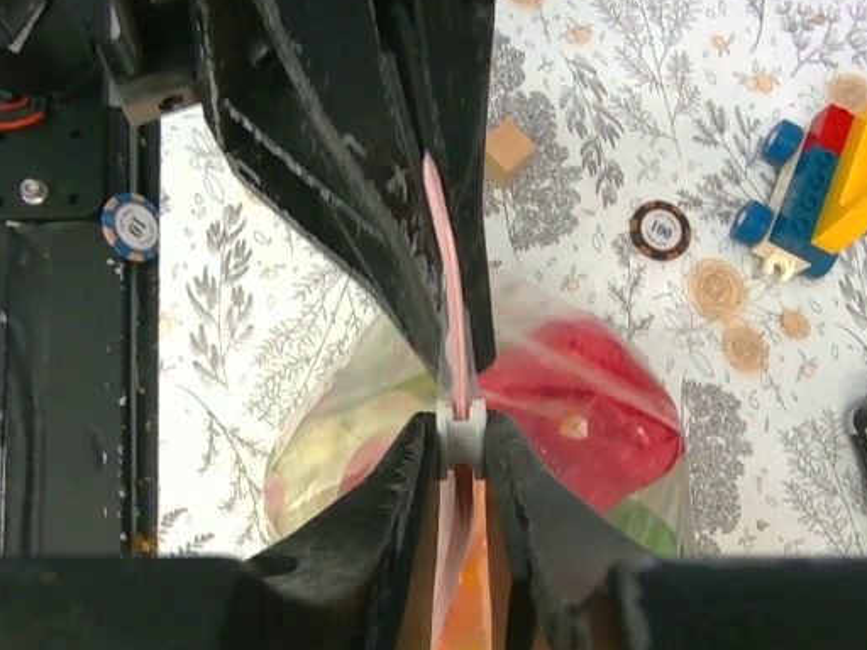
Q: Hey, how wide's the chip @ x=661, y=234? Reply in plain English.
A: Somewhere near 39 millimetres.
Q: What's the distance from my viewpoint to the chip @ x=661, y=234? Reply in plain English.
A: Its depth is about 461 millimetres.
